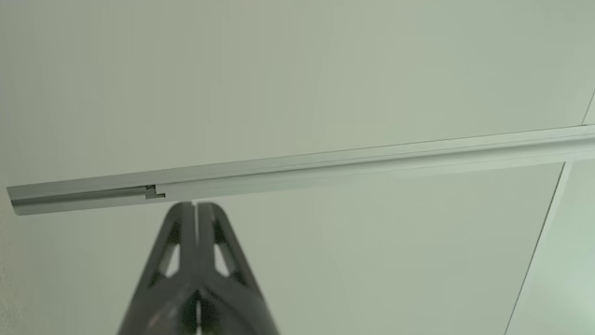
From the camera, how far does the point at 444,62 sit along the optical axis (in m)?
0.573

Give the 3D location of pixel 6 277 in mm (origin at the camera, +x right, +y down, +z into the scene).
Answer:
(-239, 93, 345)

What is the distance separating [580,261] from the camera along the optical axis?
81.1 centimetres

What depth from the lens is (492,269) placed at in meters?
0.784

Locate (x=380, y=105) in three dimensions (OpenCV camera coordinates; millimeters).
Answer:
(97, -75, 588)

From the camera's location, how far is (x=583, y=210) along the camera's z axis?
0.757 m

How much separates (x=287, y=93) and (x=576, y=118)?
0.380 m

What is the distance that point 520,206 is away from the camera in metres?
0.732

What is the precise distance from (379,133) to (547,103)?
0.691 ft

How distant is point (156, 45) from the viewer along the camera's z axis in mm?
498

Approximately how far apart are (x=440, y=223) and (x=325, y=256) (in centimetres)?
17.0

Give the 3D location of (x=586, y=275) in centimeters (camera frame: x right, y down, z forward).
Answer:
(45.2, 17.2, 83.0)

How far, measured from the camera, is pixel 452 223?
71.8cm

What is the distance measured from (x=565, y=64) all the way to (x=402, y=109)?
19.4 cm

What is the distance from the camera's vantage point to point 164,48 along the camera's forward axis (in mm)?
501

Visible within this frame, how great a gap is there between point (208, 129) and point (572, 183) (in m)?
0.524

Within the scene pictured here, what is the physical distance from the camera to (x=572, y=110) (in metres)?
0.651

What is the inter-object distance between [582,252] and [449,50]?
0.439m
